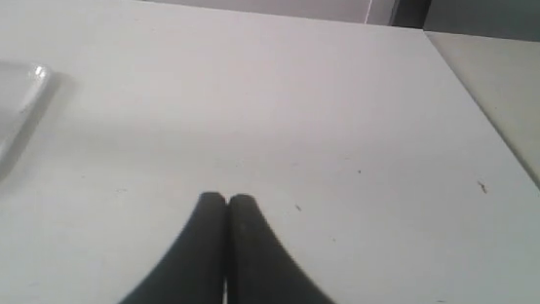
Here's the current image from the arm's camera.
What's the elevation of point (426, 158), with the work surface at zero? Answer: ~0.0 cm
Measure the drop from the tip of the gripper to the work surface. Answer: ~16.9 cm
